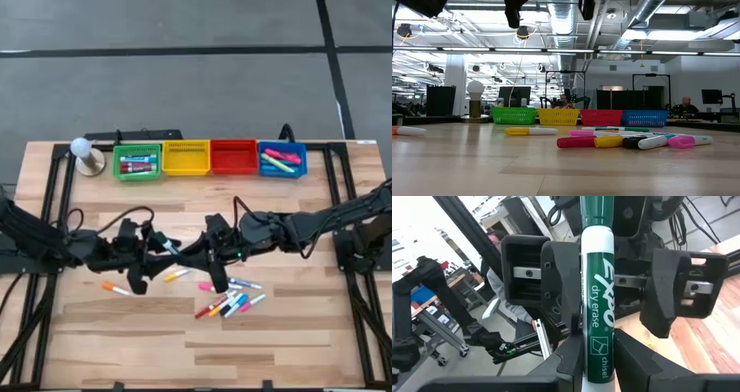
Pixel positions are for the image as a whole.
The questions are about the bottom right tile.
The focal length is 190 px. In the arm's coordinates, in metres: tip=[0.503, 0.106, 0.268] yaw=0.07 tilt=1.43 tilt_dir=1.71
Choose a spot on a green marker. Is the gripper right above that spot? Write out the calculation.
Green marker: pixel (596, 313)
Going straight down, the gripper lands at: (597, 334)
Gap right in the picture: about 0.007 m
Gap up in the picture: about -0.011 m, ignoring height (the point only appears above the landing spot because of the viewpoint)
Picture right, in the arm's axes = (cos(yaw), sin(yaw)) = (cos(0.07), sin(0.07)) = (0.998, 0.070)
Picture up, in the arm's axes = (-sin(yaw), cos(yaw)) = (-0.070, 0.998)
Move = gap right * picture right + gap up * picture up = 0.007 * (0.998, 0.070) + (-0.011) * (-0.070, 0.998) = (0.008, -0.010) m
Goal = tip + move = (0.503, 0.106) + (0.008, -0.010) = (0.511, 0.096) m
Distance to move = sqrt(0.008^2 + (-0.010)^2) = 0.013 m
Lined up (within 0.02 m)? 0.013 < 0.02, so yes
